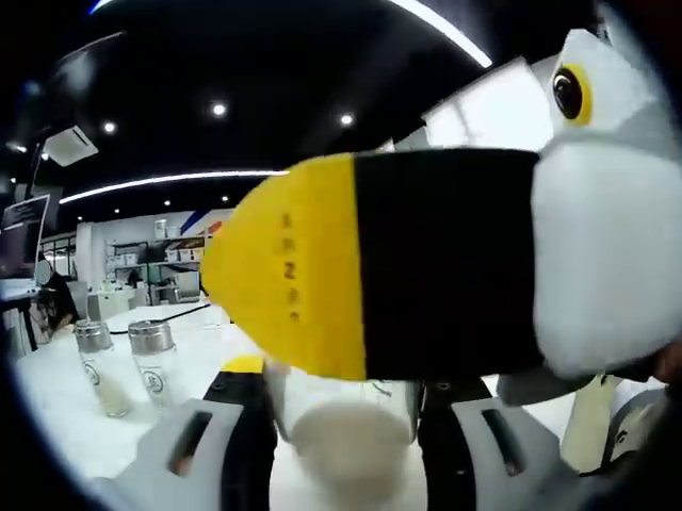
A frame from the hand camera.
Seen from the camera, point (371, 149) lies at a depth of 3.69 m.
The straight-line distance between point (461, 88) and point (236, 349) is 3.12 m.
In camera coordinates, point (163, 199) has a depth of 3.87 m.
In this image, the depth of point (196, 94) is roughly 1.65 m.
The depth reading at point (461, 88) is 1.91 m.
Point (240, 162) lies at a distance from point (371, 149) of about 2.43 m.
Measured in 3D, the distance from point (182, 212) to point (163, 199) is 0.64 m.
